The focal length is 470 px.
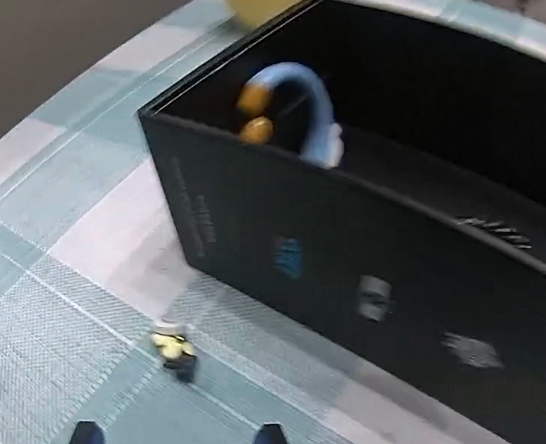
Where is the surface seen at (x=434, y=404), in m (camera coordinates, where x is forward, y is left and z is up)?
(0.139, -0.056, -0.056)

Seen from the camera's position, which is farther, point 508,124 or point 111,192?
point 111,192

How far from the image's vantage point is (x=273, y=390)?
145 mm

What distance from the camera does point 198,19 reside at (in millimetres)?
373

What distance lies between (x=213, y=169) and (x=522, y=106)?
13.6cm

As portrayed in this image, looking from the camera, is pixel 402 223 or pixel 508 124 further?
pixel 508 124

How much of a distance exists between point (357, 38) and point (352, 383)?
14.8 cm

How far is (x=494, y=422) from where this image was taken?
0.13 meters

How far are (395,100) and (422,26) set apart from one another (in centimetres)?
4.2

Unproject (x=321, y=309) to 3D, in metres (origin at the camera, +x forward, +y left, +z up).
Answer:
(0.147, -0.016, -0.027)

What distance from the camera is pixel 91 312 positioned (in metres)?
0.17

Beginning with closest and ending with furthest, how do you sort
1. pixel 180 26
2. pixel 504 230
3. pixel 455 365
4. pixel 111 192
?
pixel 455 365 → pixel 504 230 → pixel 111 192 → pixel 180 26

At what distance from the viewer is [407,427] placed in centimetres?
13.4

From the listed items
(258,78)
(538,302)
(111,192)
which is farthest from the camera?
(111,192)

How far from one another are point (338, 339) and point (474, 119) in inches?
4.64

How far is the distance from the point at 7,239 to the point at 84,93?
0.452 ft

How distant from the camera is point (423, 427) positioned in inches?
5.27

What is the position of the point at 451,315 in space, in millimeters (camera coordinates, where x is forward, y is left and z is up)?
(112, -46, -22)

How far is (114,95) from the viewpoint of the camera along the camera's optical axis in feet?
0.95

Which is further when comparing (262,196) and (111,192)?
(111,192)

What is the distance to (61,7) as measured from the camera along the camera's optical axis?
1.125 feet

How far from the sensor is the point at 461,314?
0.11 m

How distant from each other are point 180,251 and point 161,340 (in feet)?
0.15
